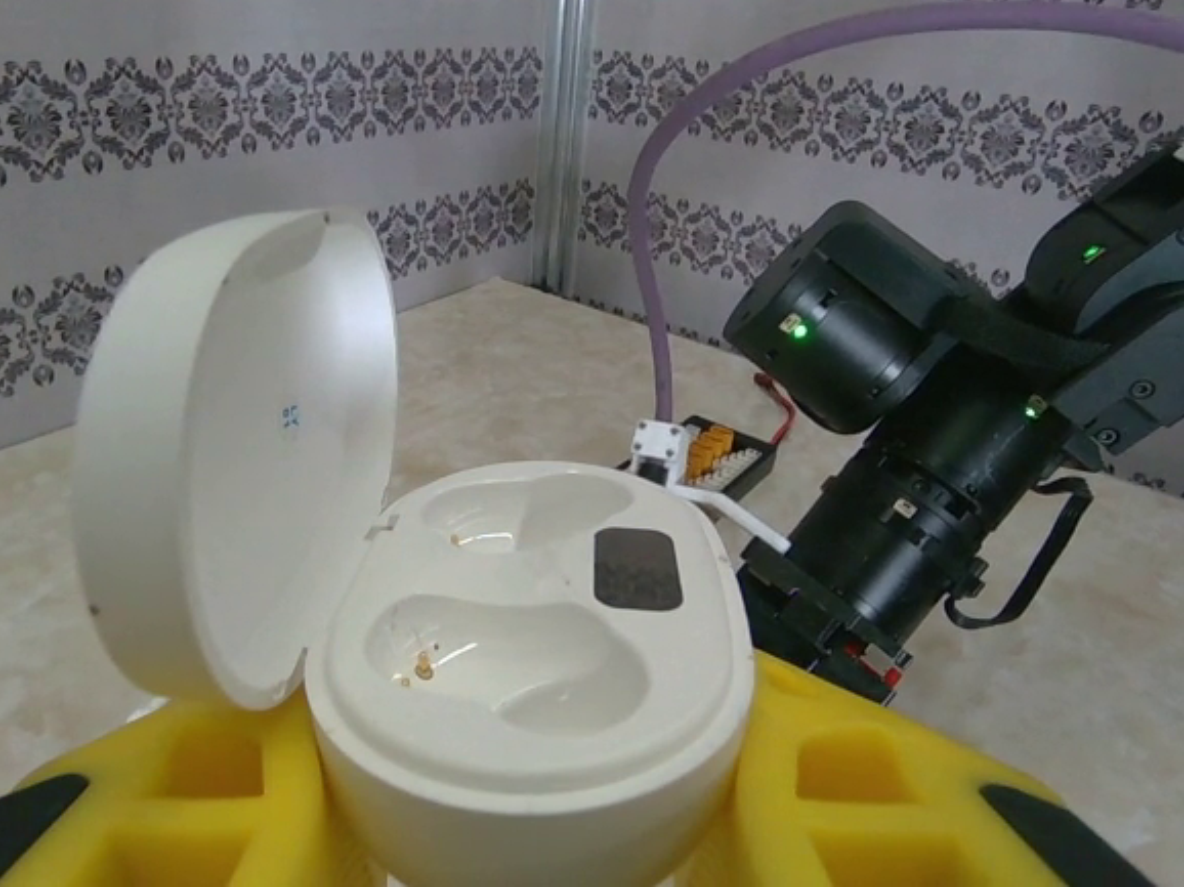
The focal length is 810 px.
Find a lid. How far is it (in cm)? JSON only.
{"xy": [238, 410], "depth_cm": 7.7}
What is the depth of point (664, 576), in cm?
7.9
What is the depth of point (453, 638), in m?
0.075
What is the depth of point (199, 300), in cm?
5.7
